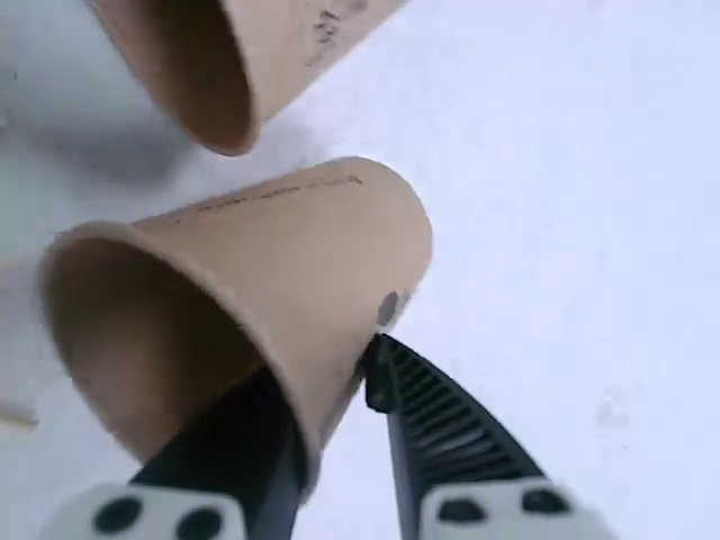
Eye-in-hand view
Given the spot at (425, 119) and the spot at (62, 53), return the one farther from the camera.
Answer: the spot at (425, 119)
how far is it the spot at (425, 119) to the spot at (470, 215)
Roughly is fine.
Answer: ~4 centimeters
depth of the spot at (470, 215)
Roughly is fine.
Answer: ~21 centimeters
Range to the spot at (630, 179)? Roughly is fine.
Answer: ~25 centimeters
